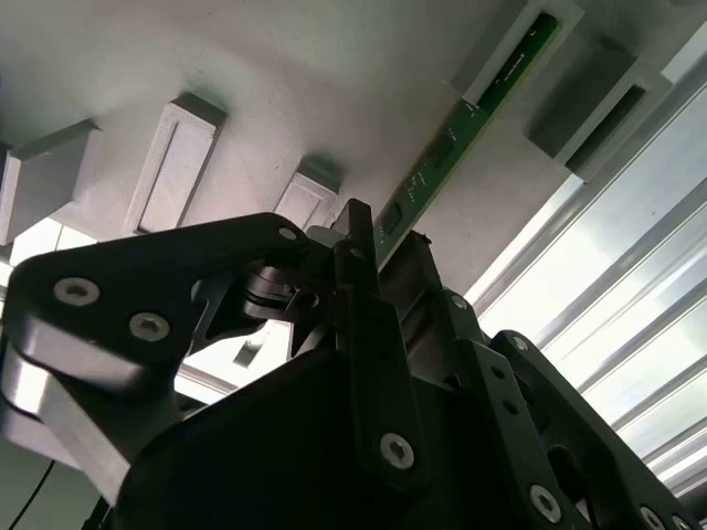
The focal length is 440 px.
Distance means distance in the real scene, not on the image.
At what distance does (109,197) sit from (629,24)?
0.194 m

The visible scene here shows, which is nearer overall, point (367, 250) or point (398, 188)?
point (367, 250)

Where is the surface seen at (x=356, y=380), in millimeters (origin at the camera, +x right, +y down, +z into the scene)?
(1, 20, 74)

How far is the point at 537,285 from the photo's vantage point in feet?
0.652

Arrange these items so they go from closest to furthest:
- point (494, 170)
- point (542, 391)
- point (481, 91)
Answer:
point (542, 391)
point (481, 91)
point (494, 170)

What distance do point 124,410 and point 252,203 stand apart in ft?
0.377

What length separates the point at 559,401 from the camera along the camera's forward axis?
10.3 cm

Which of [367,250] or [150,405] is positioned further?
[367,250]

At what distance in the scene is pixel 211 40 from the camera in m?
0.142

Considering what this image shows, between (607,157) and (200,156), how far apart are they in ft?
0.440

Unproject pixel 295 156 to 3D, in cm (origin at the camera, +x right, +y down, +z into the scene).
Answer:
(-2.1, -3.9, 16.2)

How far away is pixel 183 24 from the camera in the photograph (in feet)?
0.459

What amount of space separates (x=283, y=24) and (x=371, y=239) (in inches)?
2.98

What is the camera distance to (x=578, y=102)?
0.139 m

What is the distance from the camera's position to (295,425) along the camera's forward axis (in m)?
0.069

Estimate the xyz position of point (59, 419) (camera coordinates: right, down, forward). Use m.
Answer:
(-0.046, 0.025, 0.068)

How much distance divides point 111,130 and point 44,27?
1.40 inches

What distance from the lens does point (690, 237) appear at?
0.607 feet

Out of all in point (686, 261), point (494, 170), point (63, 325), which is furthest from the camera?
point (686, 261)

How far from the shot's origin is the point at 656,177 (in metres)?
0.172

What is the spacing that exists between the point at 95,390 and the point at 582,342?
0.215 m

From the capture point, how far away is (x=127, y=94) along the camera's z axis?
0.497 feet

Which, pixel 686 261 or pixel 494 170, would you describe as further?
pixel 686 261
